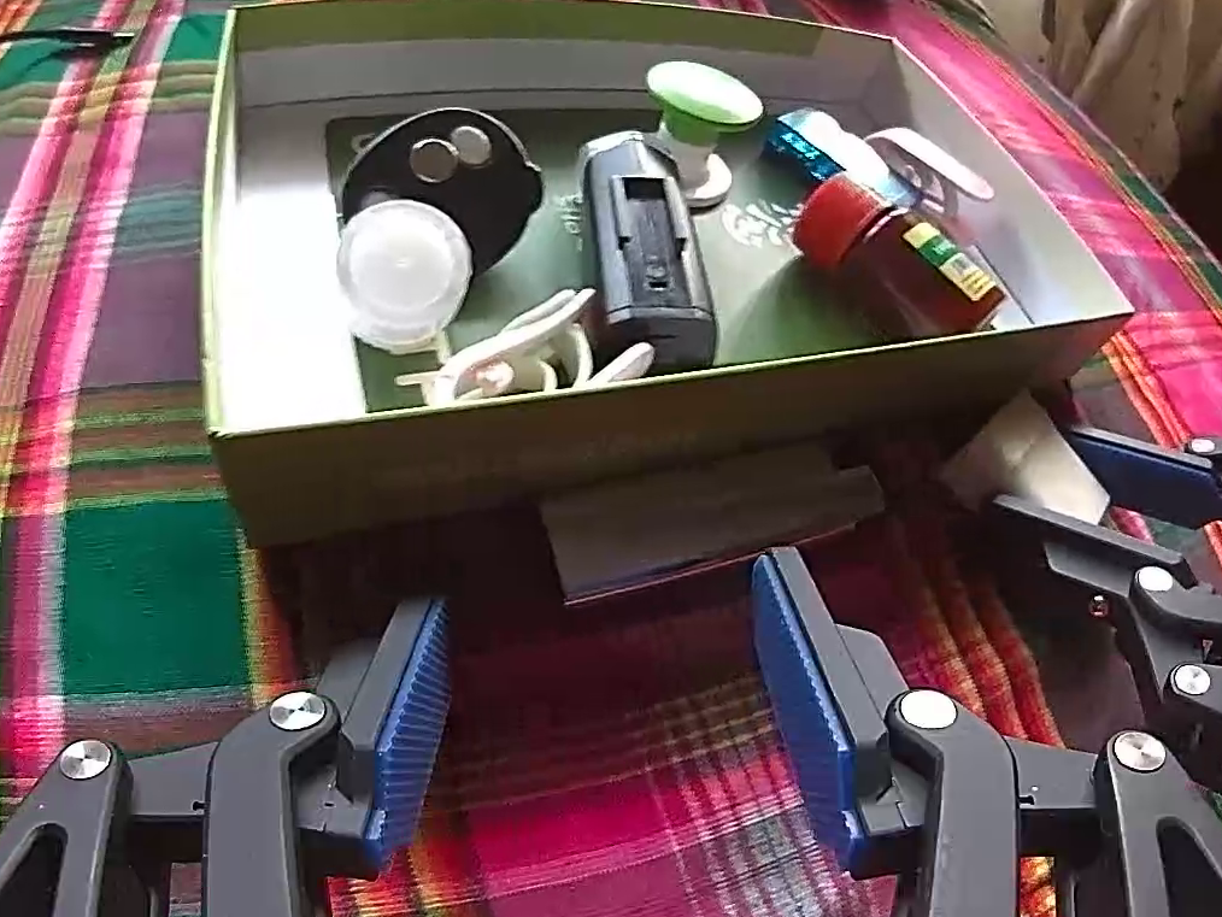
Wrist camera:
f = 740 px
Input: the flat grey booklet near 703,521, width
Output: 2.1 cm
